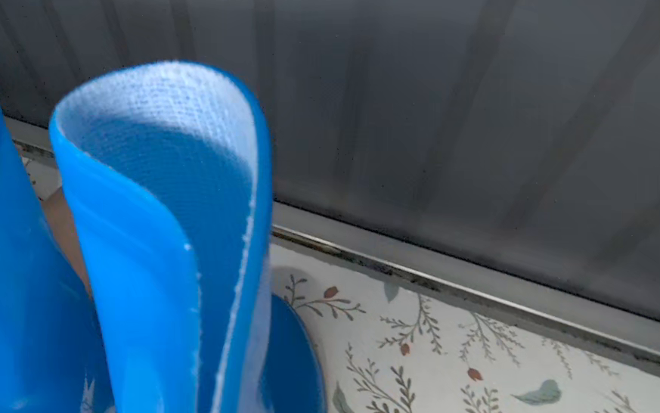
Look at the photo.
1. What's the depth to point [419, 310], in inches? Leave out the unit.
15.1
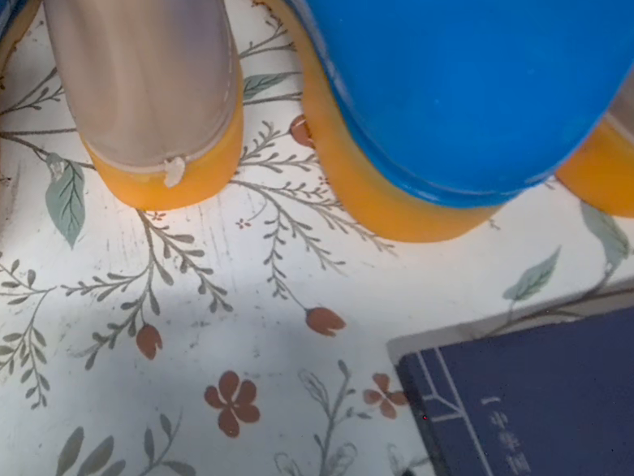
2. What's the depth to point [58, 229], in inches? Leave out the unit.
7.2
